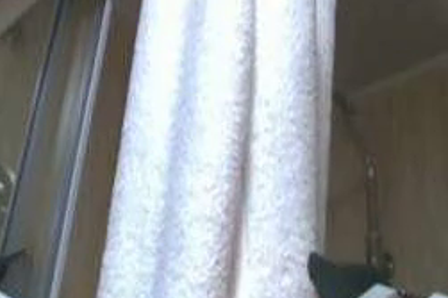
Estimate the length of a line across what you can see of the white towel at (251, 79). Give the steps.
True size ≈ 18.0 cm
Endpoints: (133, 74), (329, 83)
Apparent size = √((329 - 133)² + (83 - 74)²) = 196 px
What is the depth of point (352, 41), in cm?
128.9
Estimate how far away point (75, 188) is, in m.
0.639
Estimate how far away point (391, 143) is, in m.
1.300
